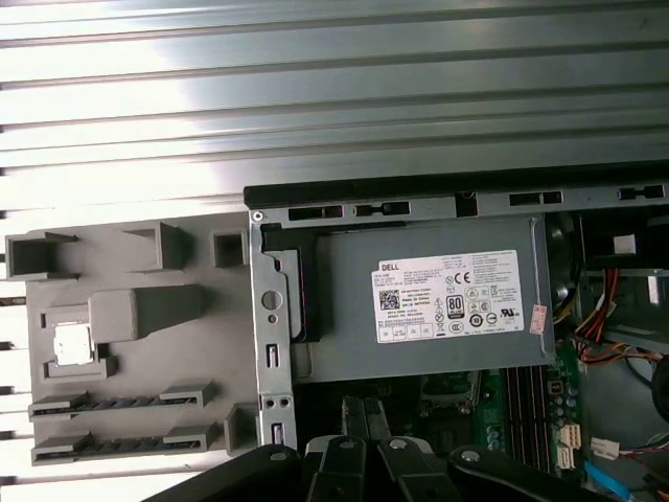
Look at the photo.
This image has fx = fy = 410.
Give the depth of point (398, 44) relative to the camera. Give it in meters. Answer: 0.38m
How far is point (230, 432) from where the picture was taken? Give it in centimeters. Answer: 33cm
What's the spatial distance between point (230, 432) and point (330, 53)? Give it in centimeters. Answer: 34cm
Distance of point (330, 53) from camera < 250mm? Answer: No
